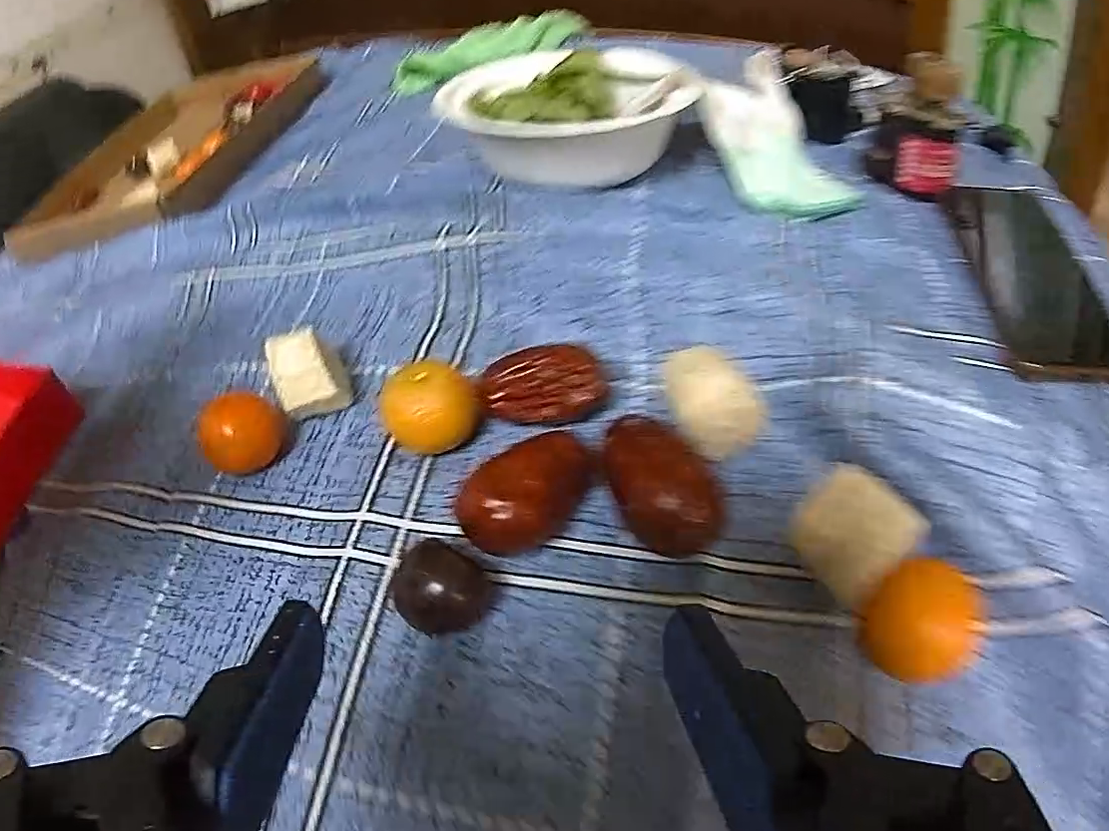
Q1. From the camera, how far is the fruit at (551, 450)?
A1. Close to 17.8 cm.

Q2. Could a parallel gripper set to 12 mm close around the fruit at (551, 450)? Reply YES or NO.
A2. NO

